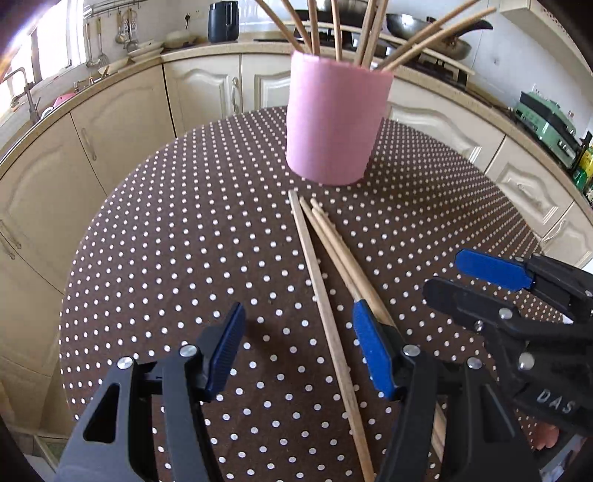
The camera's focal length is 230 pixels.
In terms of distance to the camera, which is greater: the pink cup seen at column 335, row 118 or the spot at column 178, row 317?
pink cup seen at column 335, row 118

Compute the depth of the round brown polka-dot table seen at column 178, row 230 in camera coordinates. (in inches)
6.0

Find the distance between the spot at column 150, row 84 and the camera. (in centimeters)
58.0

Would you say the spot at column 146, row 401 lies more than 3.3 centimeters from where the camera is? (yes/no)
yes

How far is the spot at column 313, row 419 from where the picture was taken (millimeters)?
91

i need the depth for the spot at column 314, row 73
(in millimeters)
115

